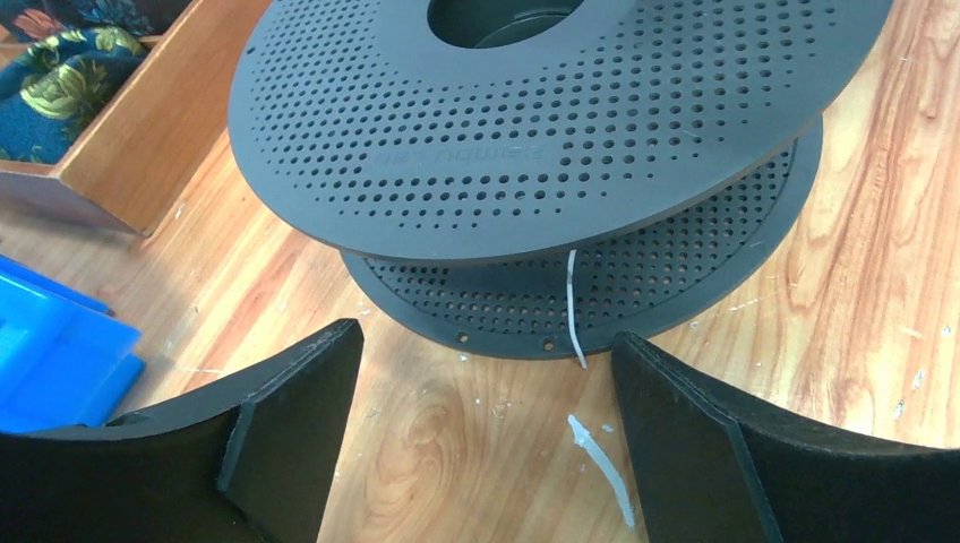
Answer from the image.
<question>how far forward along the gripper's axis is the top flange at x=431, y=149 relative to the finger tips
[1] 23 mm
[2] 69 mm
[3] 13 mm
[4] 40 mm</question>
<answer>1</answer>
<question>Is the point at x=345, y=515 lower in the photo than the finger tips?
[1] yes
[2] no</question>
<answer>1</answer>
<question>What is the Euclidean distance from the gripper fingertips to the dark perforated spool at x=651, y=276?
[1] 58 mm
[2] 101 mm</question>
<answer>1</answer>
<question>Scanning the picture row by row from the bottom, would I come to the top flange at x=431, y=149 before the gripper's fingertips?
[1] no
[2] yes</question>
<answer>1</answer>
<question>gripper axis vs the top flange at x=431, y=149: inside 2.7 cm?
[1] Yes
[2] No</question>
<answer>2</answer>
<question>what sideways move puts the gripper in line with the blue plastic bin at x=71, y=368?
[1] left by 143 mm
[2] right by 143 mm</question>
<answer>1</answer>
